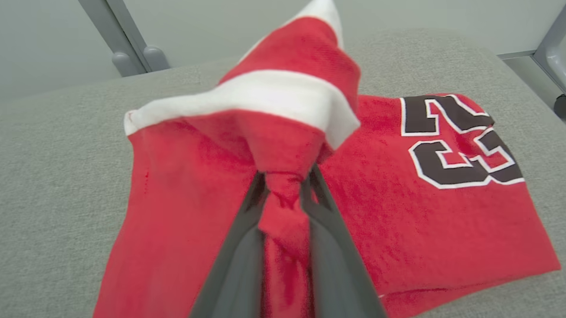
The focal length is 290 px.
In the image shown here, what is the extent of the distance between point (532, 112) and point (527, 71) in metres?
0.635

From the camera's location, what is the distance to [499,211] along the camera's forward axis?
186 mm

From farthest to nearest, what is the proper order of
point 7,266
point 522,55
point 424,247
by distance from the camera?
point 522,55 → point 7,266 → point 424,247

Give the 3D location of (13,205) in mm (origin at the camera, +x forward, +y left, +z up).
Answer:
(242, 230, -40)

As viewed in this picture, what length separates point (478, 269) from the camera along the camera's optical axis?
0.578ft

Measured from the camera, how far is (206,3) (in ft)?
1.763

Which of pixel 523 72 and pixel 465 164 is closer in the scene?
pixel 465 164

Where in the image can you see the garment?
(182, 211)

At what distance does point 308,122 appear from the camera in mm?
82

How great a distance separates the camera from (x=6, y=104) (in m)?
0.347

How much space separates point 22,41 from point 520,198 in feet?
2.648

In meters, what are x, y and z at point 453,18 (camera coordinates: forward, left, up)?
(0.613, -0.369, 0.303)

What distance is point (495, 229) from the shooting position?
183 mm

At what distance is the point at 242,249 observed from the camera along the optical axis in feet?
0.225

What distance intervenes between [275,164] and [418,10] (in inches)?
26.04

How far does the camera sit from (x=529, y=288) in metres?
0.186

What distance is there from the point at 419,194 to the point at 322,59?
143mm

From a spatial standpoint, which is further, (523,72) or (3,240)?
(523,72)
